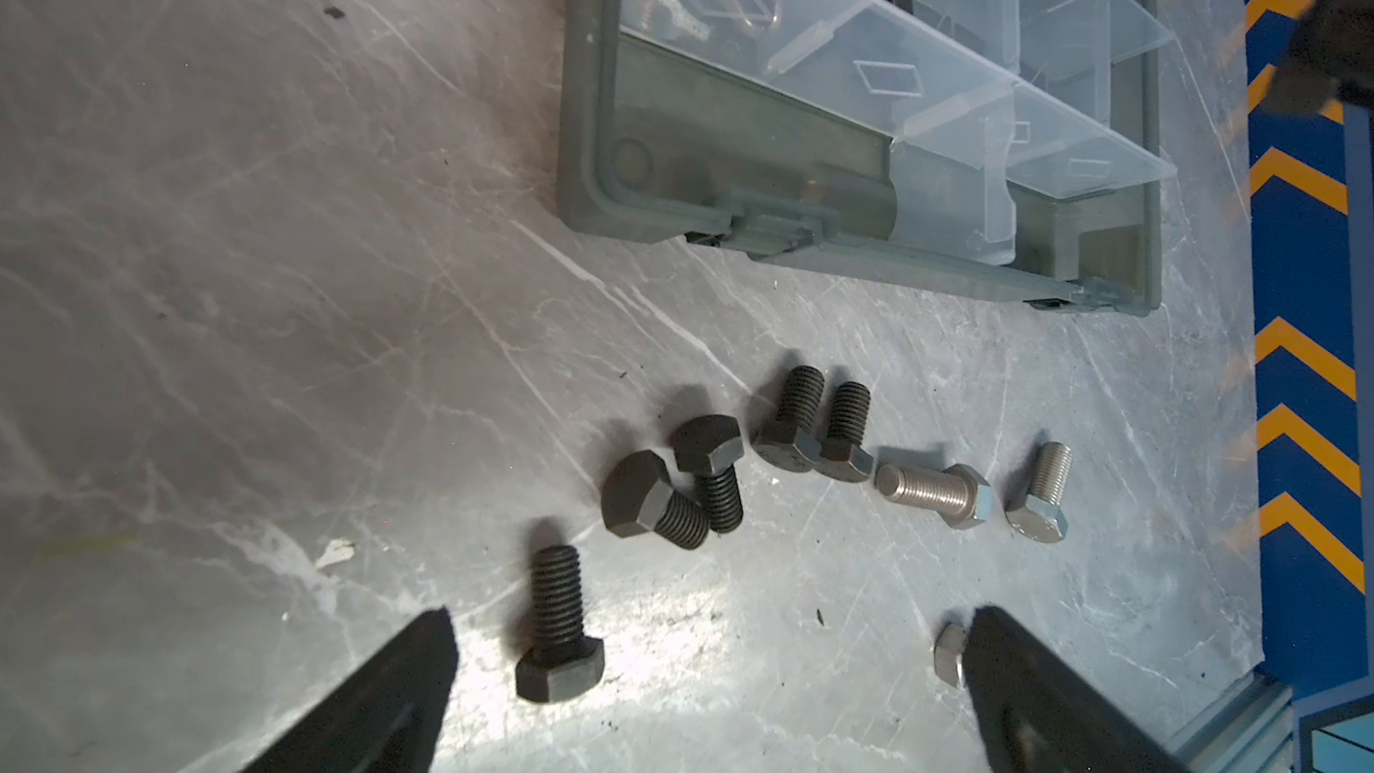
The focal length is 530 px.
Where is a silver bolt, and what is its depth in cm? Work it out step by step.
Pixel: (1036, 515)
Edges: (1034, 539), (1040, 448)
Apparent span = √((1040 - 1034)² + (539 - 448)²) = 91 px
True span ≈ 4.7 cm
Distance = focal length × true span / apparent span = 530 × 4.7 / 91 = 27.4 cm
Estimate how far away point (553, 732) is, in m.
0.159
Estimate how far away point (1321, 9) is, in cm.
12.6
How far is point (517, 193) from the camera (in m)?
0.157
